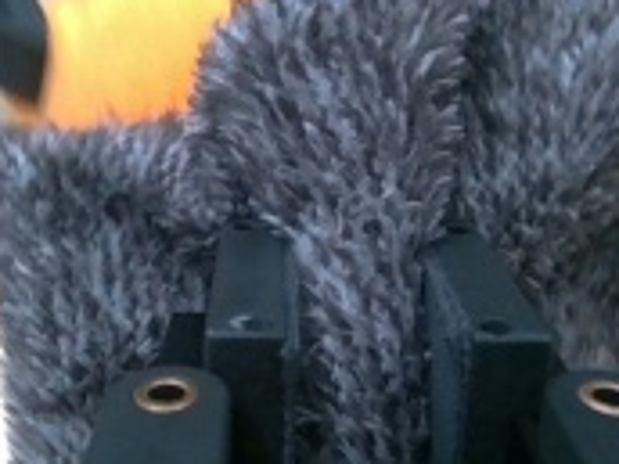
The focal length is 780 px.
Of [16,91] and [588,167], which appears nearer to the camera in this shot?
[588,167]

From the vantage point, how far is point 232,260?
86 millimetres

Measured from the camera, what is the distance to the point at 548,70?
8.9cm

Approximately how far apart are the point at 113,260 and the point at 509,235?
4.8 centimetres

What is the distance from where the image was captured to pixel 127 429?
0.216ft

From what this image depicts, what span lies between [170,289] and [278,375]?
2.5 centimetres

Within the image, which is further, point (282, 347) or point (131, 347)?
point (131, 347)

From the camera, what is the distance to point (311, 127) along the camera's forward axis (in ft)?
0.282

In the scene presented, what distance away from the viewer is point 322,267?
9.0 cm

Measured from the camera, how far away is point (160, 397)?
0.072 meters

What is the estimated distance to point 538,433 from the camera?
75mm

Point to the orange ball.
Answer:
[156, 5]

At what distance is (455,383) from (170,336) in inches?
1.25

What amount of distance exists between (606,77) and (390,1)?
2.7 cm

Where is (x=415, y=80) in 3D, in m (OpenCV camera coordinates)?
(0.011, -0.016, 0.085)

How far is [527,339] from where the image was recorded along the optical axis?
2.92 inches

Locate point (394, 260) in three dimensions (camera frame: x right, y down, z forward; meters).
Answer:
(0.009, 0.003, 0.089)

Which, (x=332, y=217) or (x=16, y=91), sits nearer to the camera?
(x=332, y=217)
